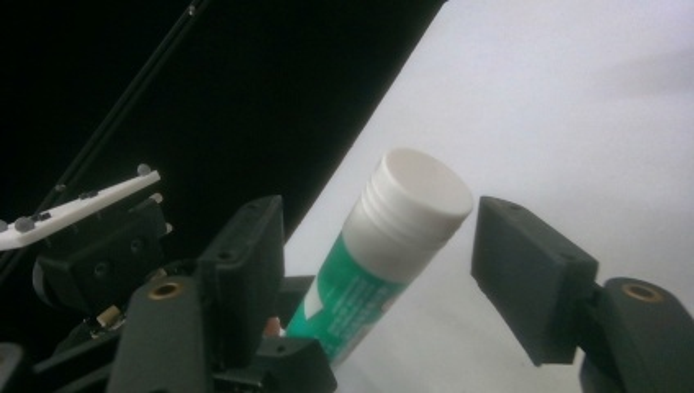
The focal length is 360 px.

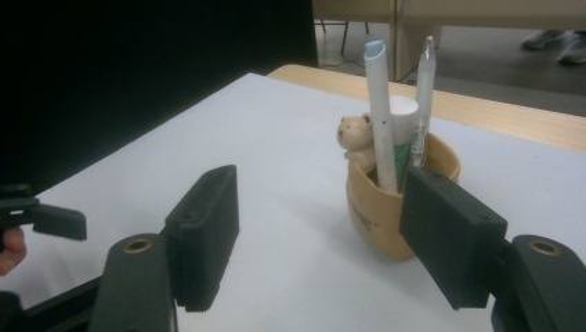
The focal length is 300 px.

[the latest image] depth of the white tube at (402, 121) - 7.9 inches
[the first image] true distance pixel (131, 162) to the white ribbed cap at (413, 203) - 46.0 inches
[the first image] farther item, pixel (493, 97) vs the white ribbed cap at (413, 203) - pixel (493, 97)
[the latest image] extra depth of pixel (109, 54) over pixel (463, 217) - 33.2 inches
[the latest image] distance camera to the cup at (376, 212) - 8.3 inches
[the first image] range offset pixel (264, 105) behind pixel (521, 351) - 38.2 inches
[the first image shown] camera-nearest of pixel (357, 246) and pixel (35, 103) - pixel (357, 246)
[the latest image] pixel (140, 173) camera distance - 15.6 inches
